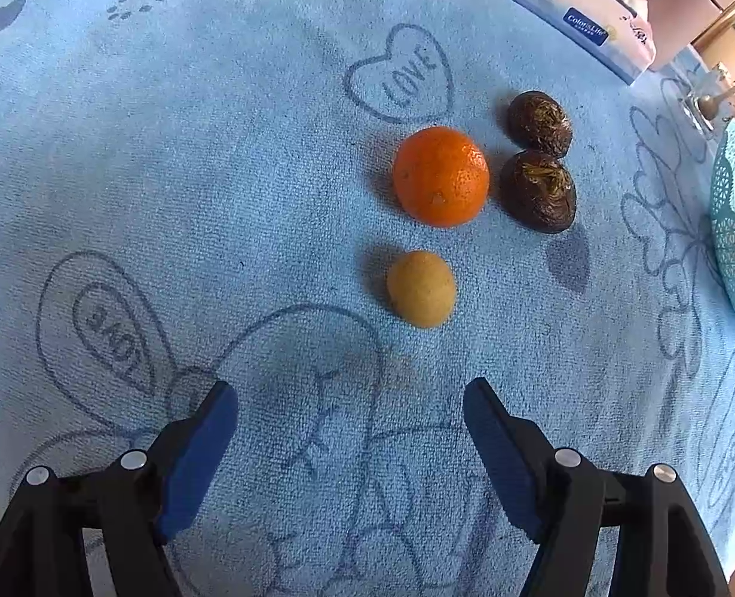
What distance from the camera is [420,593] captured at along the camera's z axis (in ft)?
0.381

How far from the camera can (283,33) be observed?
0.157 meters

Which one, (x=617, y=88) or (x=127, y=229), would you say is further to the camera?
(x=617, y=88)

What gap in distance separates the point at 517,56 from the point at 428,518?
0.260 metres

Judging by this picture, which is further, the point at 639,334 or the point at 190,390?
the point at 639,334

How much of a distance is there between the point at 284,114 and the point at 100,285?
10.9cm

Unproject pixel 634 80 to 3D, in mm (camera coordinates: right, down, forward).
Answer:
(235, -184, 213)

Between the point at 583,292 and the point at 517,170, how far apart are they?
69 mm

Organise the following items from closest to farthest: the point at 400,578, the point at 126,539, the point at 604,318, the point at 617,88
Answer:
the point at 126,539
the point at 400,578
the point at 604,318
the point at 617,88

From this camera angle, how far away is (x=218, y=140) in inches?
5.48

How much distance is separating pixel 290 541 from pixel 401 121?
0.185m

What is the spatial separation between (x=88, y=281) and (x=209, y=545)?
11.5cm

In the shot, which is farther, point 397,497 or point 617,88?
point 617,88

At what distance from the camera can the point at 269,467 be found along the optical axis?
11.8 centimetres

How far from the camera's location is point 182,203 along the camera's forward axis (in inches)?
5.22

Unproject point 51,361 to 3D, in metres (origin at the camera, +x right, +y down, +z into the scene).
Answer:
(-0.127, 0.027, 0.106)

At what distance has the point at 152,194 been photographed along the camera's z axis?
131mm

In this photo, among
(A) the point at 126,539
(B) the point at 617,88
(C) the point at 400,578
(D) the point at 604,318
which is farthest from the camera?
(B) the point at 617,88

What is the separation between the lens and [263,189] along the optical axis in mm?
140

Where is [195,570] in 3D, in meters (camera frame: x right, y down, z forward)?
(-0.065, 0.107, 0.102)

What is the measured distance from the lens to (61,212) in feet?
0.387

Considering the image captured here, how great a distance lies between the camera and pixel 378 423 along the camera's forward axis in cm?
13.3

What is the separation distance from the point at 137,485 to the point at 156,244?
0.318ft
